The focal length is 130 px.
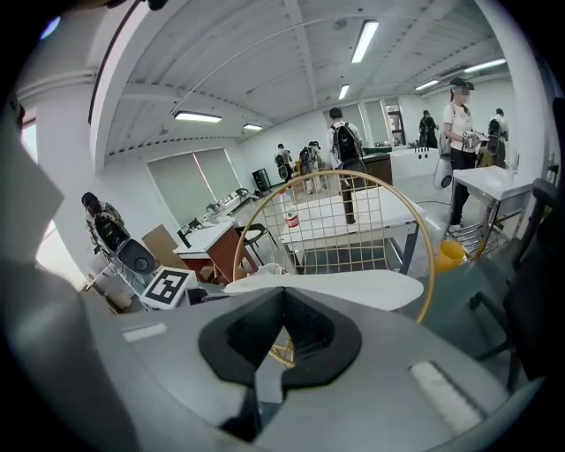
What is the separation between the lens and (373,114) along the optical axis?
349.4 centimetres

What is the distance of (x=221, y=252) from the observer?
0.985 metres

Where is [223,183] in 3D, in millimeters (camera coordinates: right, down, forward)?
(-2297, -1465, 4577)

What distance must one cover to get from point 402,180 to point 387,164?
125.2cm

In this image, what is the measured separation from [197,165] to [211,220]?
1819 mm

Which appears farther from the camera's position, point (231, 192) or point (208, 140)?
point (231, 192)

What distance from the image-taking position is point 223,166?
4.622 m

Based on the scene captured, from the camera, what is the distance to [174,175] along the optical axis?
9.298 feet

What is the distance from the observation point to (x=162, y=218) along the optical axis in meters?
2.415

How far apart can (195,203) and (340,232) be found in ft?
13.447

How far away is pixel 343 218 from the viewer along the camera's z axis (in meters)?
0.613

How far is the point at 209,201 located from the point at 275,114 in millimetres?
3744

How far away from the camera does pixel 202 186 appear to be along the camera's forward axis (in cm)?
368.7

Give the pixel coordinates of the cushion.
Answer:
[353, 287]

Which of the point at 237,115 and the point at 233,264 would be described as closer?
the point at 233,264

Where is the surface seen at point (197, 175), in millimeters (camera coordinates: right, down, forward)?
(-2717, -1458, 3531)

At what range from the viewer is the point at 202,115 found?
5.796ft

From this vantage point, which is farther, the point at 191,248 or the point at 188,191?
the point at 188,191
